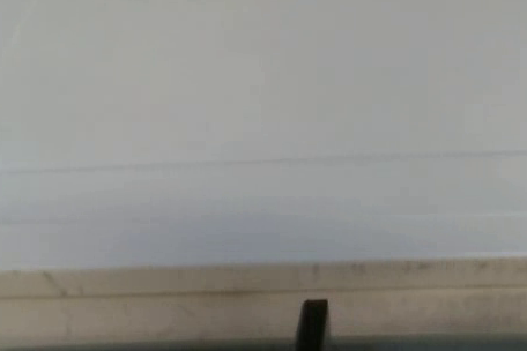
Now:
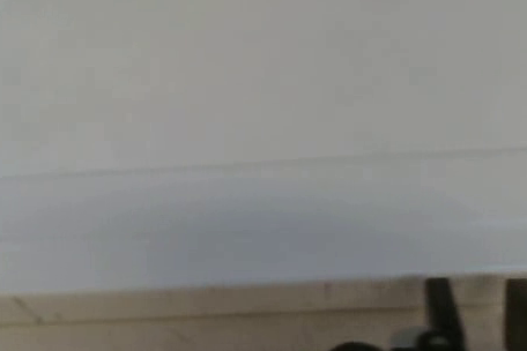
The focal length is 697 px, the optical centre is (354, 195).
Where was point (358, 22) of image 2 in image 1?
[350, 37]
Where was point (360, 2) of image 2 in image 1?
[352, 20]
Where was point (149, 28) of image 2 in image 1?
[161, 39]
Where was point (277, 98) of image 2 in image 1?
[275, 104]
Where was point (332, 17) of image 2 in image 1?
[326, 33]
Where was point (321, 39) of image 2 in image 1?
[316, 52]
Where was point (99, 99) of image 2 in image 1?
[116, 102]
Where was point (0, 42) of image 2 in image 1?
[27, 49]
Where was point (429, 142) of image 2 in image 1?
[409, 145]
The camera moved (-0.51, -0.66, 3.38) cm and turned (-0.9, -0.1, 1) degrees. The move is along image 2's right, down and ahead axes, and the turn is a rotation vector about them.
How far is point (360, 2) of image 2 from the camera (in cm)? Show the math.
In image 1: (352, 20)
Lens distortion: small
With the camera's turn undone = (352, 20) rotated by (0.9, 0.1, -1) degrees = (350, 8)
Disparity in x = 350 - 360 = -10 px
Pixels from centre = 350 - 354 = -4 px
Depth = (focal length × move right - pixels from centre × move ahead) / disparity = (697 × (-0.51) - (-4) × 3.38) / (-10) = (-355.47 - (-13.52)) / (-10) = -341.95 / (-10) = 34.2 cm
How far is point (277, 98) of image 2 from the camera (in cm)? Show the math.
In image 1: (275, 104)
Lens distortion: small
With the camera's turn undone = (275, 104) rotated by (0.9, 0.1, -1) degrees = (274, 94)
Disparity in y = 94 - 98 = -4 px, too small to triangulate
Depth by eye ≈ 28.9 cm
